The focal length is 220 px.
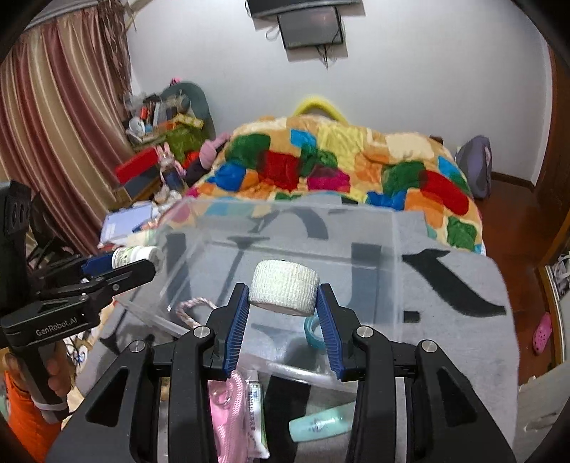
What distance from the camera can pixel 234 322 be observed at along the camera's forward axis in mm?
86

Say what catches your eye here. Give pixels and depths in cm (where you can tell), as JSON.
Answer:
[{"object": "clear plastic box", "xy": [397, 256]}, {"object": "pink mesh pouch", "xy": [227, 417]}, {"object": "white tube", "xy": [254, 409], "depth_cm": 13.5}, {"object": "white bandage roll", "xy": [284, 291], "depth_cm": 11.1}, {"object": "pink braided cord", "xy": [192, 310]}, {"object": "blue tape ring", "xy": [311, 329]}]

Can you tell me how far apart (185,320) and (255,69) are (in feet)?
5.543

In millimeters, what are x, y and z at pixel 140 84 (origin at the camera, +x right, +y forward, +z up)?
(-1346, 1416, 1468)

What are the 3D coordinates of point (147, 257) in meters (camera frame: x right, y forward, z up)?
(-0.108, 0.156, -0.017)

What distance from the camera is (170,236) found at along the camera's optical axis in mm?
250

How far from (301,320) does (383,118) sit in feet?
5.295

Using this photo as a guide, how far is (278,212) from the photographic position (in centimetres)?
23.6

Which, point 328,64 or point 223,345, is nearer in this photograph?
point 223,345

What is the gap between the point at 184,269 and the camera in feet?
0.914

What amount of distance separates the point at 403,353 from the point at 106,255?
0.238 metres

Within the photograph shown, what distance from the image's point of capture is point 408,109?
117.1 centimetres

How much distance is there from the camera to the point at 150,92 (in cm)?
147.5

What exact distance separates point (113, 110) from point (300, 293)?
2.104m

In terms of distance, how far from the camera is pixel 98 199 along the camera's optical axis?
123.6 cm

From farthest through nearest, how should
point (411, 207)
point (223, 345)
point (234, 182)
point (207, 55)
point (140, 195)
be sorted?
point (207, 55)
point (140, 195)
point (234, 182)
point (411, 207)
point (223, 345)

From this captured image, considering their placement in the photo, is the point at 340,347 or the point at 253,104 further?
the point at 253,104

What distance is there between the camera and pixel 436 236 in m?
0.398
